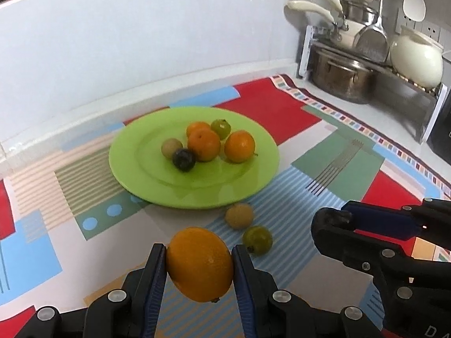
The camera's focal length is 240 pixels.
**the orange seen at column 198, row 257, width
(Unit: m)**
0.03 metres

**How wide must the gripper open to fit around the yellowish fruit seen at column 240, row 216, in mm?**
28 millimetres

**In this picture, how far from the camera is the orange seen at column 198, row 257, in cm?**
11 centimetres

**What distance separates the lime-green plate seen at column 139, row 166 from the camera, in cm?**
29 centimetres

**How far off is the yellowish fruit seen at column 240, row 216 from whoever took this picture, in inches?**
9 inches

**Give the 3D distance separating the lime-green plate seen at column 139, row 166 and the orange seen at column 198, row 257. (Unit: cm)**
21 centimetres

